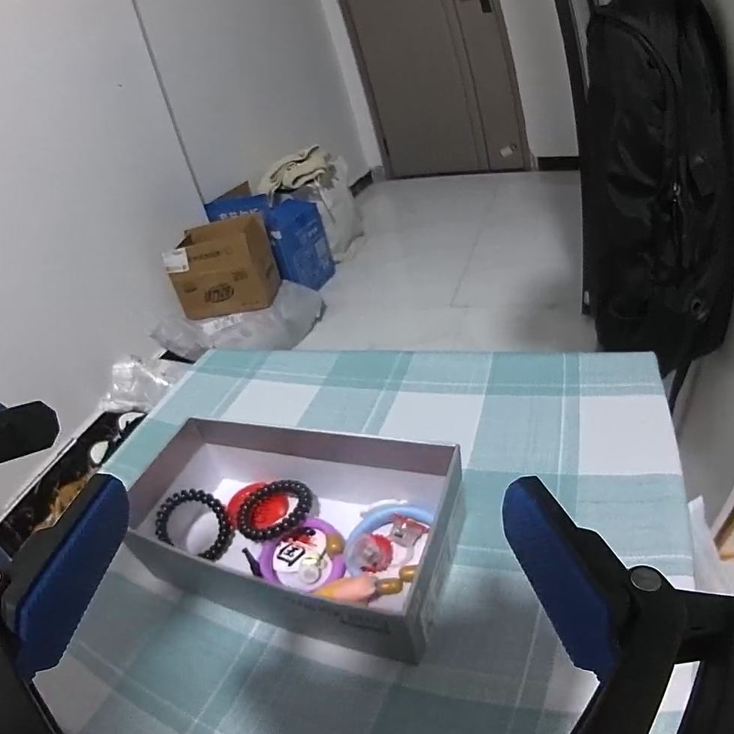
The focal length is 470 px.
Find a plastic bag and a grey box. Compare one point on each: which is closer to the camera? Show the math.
Plastic bag: pixel (287, 323), depth: about 125.3 cm
Grey box: pixel (350, 471), depth: about 26.6 cm
Compare the depths: 26.6 < 125.3
Closer to the camera: grey box
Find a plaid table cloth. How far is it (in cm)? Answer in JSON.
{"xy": [199, 702], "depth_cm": 18.4}
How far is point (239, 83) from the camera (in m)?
1.53
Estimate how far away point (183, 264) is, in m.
1.21
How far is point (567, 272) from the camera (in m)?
1.24
